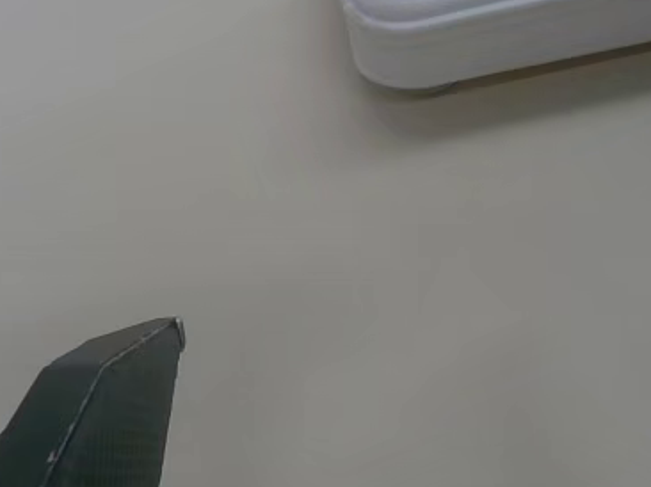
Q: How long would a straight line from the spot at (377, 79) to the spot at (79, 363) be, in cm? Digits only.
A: 12.1
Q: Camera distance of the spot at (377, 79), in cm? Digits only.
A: 17.5
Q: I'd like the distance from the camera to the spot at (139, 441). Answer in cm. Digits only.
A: 8.2
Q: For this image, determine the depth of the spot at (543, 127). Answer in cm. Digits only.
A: 17.8
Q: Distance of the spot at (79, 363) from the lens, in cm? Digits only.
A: 7.4
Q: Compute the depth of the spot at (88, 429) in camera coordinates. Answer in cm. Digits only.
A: 6.7
